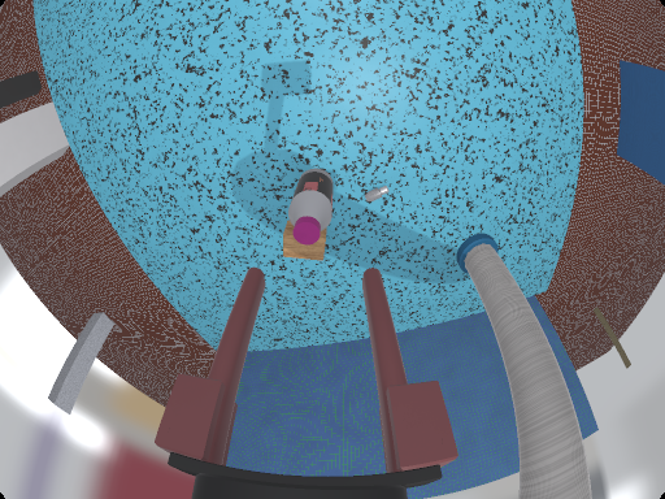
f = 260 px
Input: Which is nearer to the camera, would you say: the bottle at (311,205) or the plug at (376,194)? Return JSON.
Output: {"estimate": "bottle"}
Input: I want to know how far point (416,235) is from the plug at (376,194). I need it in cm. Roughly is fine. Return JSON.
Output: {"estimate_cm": 12}
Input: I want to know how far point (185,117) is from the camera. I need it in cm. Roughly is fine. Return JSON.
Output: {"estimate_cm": 32}
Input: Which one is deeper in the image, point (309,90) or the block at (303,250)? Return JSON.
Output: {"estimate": "block at (303,250)"}
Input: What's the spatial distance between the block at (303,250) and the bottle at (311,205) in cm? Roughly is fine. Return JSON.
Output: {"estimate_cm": 13}
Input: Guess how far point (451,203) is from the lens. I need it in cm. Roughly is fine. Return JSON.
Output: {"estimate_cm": 40}
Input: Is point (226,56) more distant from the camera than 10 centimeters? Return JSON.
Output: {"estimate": true}
